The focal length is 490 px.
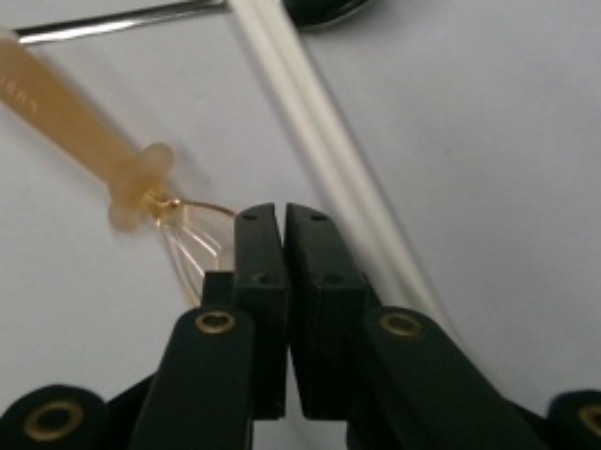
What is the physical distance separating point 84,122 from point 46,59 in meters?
0.035

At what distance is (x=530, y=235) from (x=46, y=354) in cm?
12.6

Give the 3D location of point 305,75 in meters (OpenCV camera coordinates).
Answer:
(0.001, -0.044, 0.143)

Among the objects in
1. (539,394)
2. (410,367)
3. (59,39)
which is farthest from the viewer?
(59,39)

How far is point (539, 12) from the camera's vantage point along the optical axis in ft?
0.484

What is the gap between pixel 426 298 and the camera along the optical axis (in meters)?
0.116

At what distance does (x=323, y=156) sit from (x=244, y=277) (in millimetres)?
68

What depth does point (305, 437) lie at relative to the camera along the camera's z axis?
0.104 metres

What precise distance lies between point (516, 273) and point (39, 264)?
12.5 centimetres

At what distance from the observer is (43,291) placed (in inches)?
5.04

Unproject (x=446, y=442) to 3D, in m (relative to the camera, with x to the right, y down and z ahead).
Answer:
(0.014, 0.021, 0.051)

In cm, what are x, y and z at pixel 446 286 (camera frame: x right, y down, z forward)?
(3.4, 1.5, 12.4)

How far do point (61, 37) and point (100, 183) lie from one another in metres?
0.061

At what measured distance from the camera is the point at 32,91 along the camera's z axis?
145 mm

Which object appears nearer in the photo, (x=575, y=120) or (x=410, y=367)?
(x=410, y=367)

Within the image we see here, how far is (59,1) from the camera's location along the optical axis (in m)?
0.163

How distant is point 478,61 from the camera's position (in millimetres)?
144

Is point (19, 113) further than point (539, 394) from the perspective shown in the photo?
Yes

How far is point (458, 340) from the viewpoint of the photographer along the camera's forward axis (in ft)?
0.390

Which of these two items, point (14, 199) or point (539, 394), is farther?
point (14, 199)

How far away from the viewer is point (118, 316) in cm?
12.5

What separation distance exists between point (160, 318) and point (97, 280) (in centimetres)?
2.2

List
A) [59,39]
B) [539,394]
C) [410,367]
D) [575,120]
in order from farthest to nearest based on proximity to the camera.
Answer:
[59,39] → [575,120] → [539,394] → [410,367]
